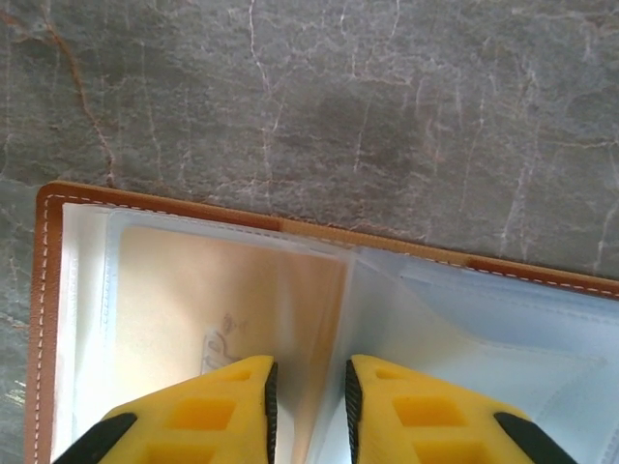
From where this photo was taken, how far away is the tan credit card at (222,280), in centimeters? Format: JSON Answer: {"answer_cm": 9.2}
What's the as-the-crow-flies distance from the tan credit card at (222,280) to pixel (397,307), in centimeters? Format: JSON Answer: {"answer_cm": 4.3}
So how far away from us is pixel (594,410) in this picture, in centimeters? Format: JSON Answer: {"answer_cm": 9.2}
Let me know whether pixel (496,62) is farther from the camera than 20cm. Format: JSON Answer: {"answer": false}
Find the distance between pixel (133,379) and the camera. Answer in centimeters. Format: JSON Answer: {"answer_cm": 9.8}
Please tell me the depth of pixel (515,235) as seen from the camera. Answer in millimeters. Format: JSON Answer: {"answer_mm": 86}
